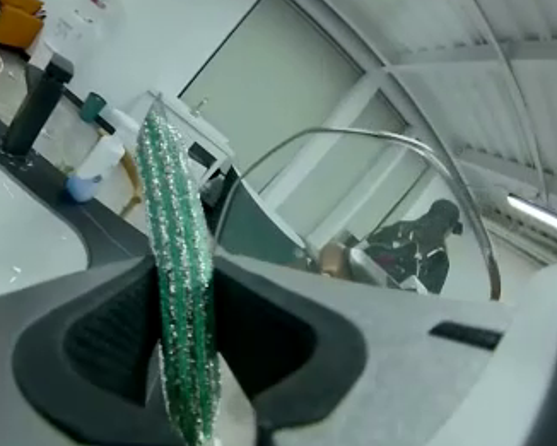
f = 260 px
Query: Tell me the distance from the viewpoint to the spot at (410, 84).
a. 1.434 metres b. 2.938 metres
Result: b.
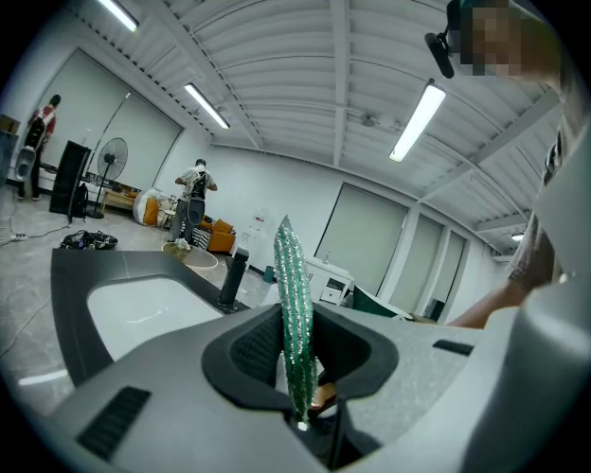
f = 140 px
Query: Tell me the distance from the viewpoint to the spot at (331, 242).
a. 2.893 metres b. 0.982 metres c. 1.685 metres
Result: a.
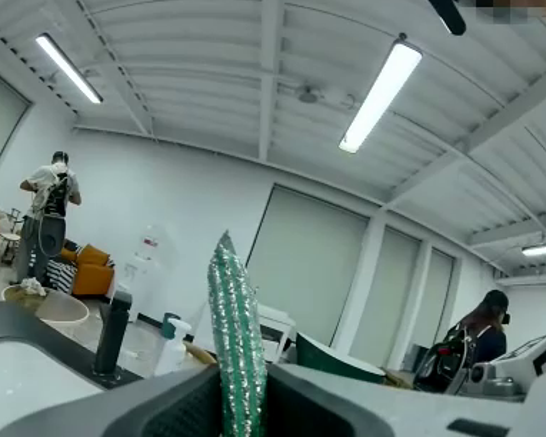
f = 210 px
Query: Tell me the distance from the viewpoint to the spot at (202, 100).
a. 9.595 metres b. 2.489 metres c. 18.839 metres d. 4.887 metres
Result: b.
